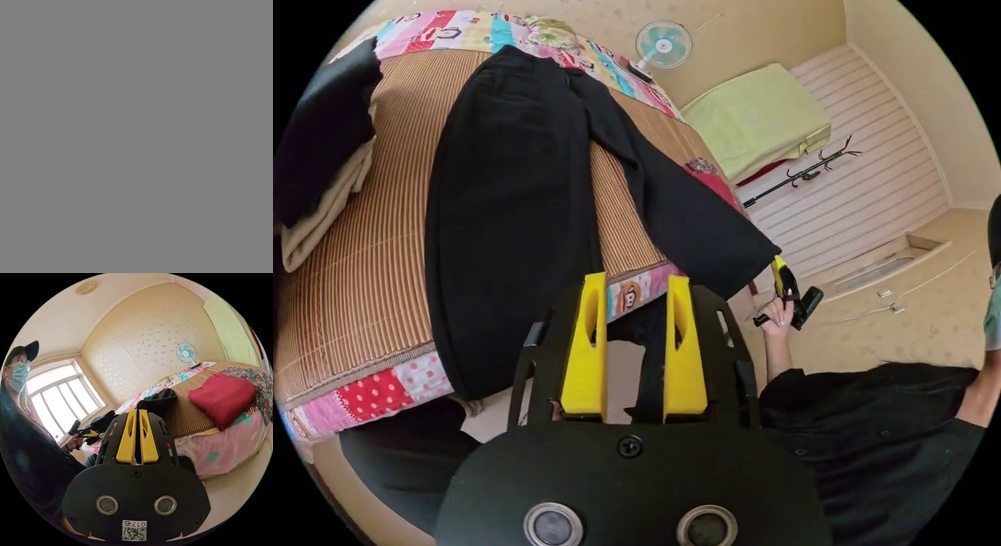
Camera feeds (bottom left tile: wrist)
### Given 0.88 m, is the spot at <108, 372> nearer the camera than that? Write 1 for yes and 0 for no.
0

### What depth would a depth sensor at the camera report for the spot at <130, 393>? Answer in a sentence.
The spot at <130, 393> sits about 2.12 m away.

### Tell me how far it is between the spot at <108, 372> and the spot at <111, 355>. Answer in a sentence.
I'd say 0.50 m.

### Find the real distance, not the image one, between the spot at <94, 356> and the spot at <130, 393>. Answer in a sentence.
It comes to 1.66 m.

